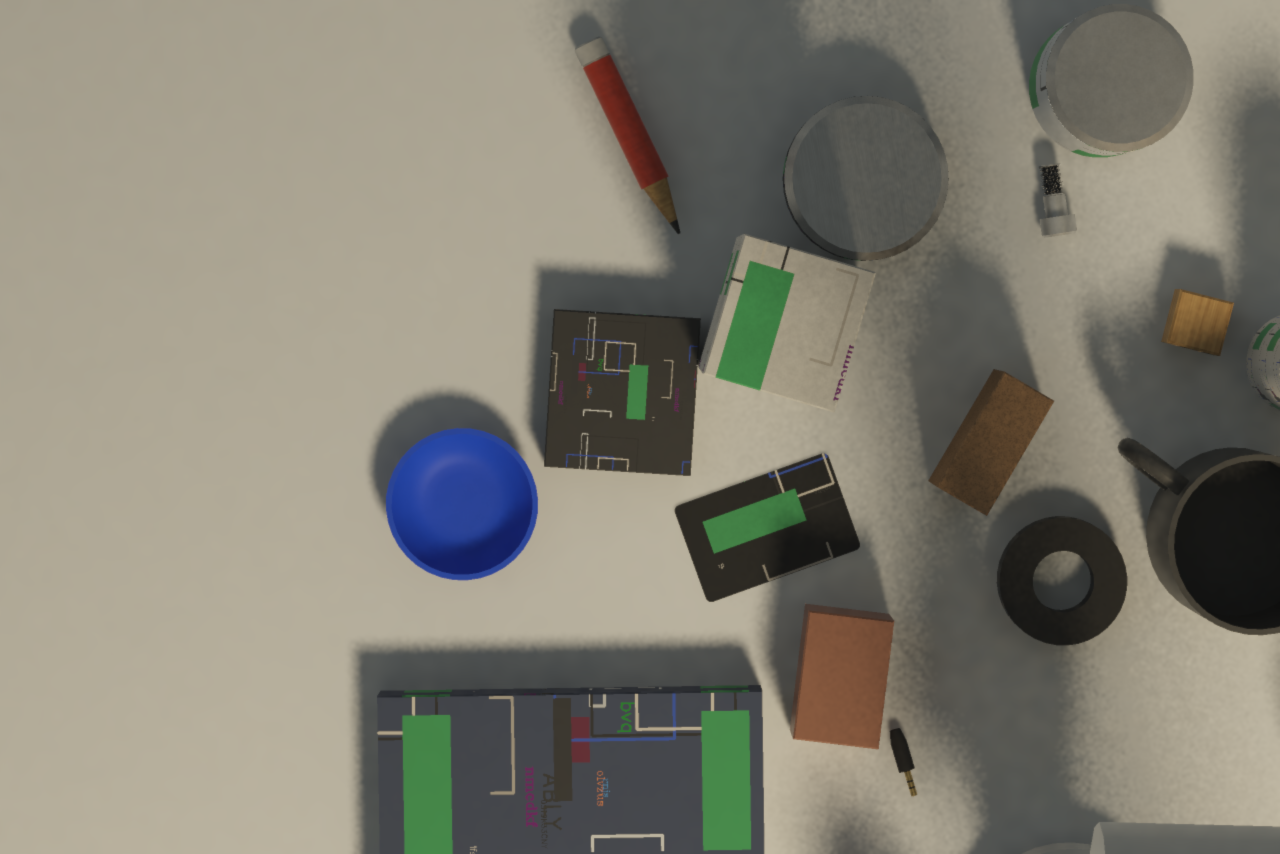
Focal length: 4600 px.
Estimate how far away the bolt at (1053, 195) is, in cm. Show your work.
Actual size ~ 3.7 cm
Opposite edges: (1049, 165), (1059, 235)
Apparent size = sqrt((1059 - 1049)**2 + (235 - 165)**2) = 71 px
Depth = focal length * actual size / apparent size = 4600 * 3.7 / 71 = 239.7 cm
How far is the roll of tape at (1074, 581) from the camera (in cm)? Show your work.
Actual size ~ 6.7 cm
Opposite edges: (997, 581), (1126, 581)
Apparent size = 1126 - 997 = 129 px
Depth = focal length * actual size / apparent size = 4600 * 6.7 / 129 = 238.9 cm
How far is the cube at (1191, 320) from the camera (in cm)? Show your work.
Actual size ~ 3.1 cm
Opposite edges: (1168, 314), (1226, 329)
Apparent size = sqrt((1226 - 1168)**2 + (329 - 314)**2) = 60 px
Depth = focal length * actual size / apparent size = 4600 * 3.1 / 60 = 237.7 cm
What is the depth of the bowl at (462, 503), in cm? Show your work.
Actual size ~ 7.9 cm
Opposite edges: (462, 428), (462, 579)
Apparent size = 579 - 428 = 151 px
Depth = focal length * actual size / apparent size = 4600 * 7.9 / 151 = 240.7 cm
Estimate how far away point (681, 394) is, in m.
2.387
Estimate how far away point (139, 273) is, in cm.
241.1
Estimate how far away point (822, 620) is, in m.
2.364
